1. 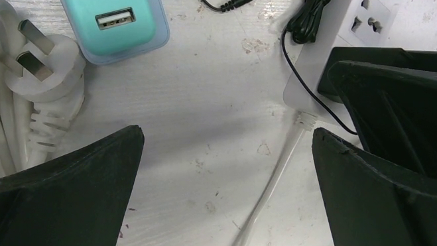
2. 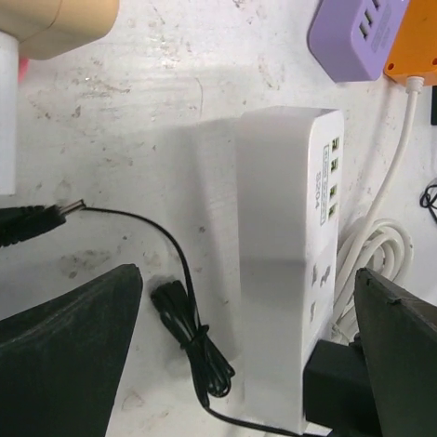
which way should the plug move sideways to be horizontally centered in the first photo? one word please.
Right.
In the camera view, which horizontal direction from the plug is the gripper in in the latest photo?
Left.
